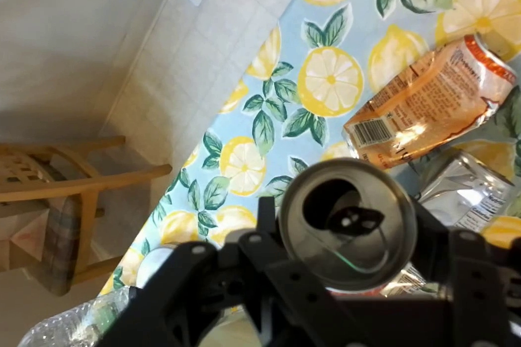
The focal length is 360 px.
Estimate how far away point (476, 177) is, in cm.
29.2
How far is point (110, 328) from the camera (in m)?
0.08
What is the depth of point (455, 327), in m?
0.08
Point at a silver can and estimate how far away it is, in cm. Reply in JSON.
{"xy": [354, 261], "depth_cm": 13.2}
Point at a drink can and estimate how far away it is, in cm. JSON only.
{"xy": [446, 94], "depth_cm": 31.3}
